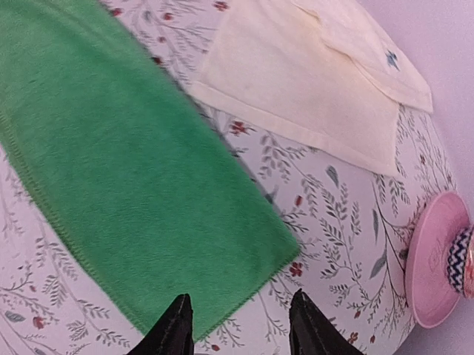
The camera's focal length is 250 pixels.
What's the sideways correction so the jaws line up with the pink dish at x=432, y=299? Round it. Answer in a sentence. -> The arm's lateral step to align the jaws with the pink dish at x=432, y=299 is 29 cm right.
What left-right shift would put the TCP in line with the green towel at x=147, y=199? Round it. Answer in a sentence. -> The side offset from the fingertips to the green towel at x=147, y=199 works out to 7 cm left.
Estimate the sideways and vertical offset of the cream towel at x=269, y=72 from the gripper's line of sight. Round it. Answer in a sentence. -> For the TCP to aim directly at the cream towel at x=269, y=72, the required in-plane correction is 3 cm right and 8 cm up.
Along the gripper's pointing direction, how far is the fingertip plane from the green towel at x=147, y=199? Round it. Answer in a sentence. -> The axial distance from the jaws to the green towel at x=147, y=199 is 10 cm.
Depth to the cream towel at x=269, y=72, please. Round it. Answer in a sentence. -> The photo places the cream towel at x=269, y=72 at a depth of 23 cm.
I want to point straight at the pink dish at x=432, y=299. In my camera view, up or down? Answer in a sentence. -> To point right at the pink dish at x=432, y=299, the image-frame shift for the gripper is down.
